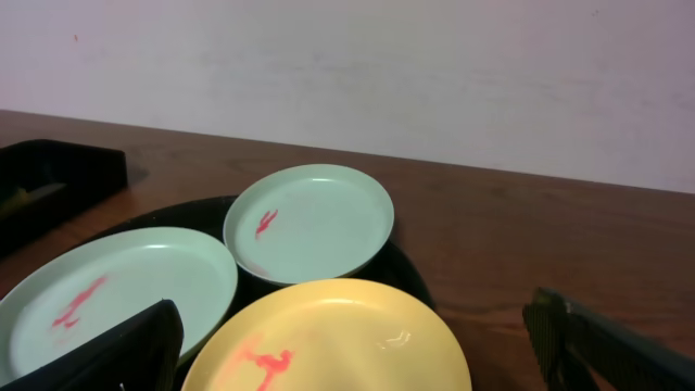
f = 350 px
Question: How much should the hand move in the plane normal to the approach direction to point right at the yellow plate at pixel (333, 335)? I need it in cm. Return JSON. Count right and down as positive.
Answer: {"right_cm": -0.9, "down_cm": 14.2}

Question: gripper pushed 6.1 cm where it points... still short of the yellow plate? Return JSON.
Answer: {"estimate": true}

